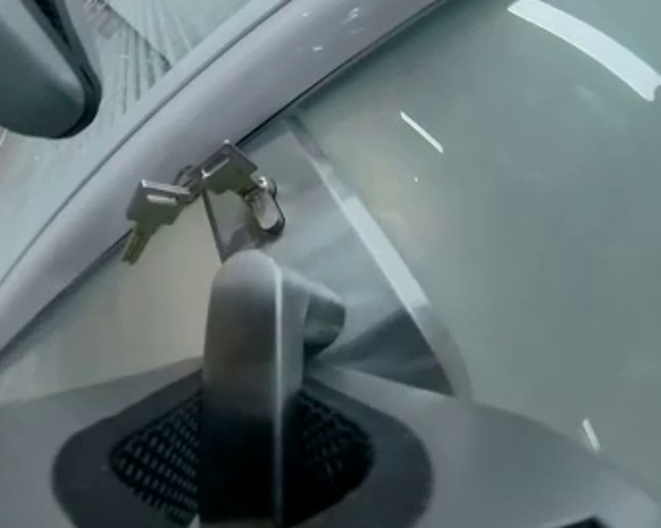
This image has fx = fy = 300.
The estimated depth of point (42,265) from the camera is 19.0cm.
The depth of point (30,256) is 18.7cm.
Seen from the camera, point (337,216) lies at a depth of 14.9cm.
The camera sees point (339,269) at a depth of 13.9cm.
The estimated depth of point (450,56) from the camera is 15.0cm.
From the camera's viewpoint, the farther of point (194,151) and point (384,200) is point (194,151).
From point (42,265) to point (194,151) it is 19.1cm.
